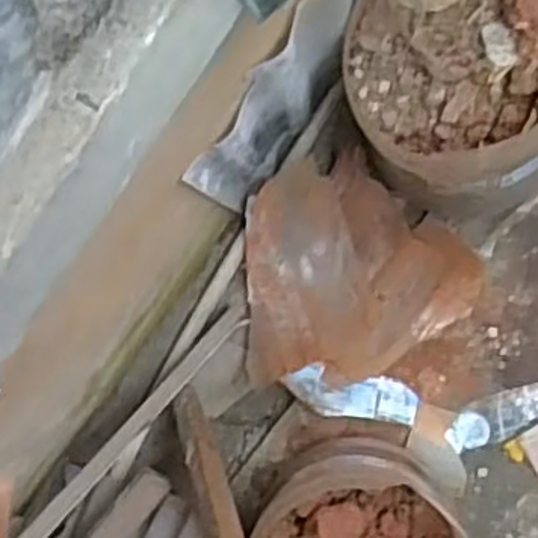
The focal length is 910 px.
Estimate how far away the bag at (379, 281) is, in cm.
111.7
